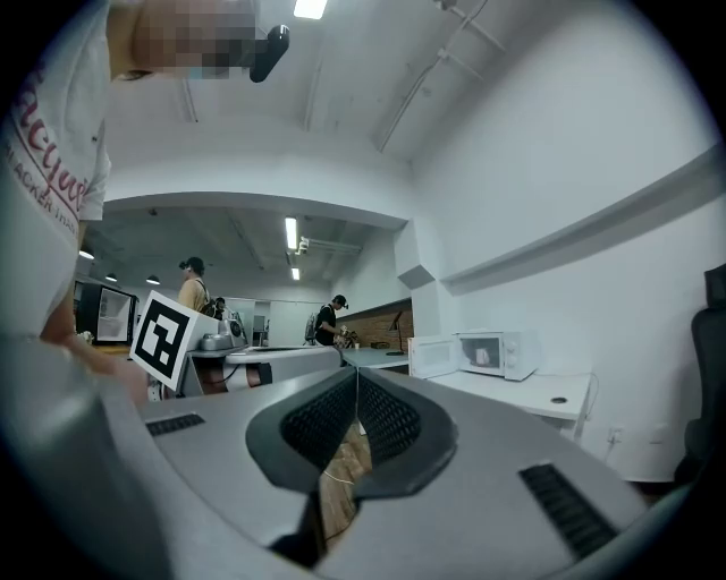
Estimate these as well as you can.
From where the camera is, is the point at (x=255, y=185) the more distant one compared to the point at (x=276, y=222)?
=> No.
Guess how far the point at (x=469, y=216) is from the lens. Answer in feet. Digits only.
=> 3.9
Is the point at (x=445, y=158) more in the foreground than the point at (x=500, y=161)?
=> No.
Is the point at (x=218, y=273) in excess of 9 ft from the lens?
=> Yes.
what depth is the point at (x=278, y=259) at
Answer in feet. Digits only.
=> 18.9
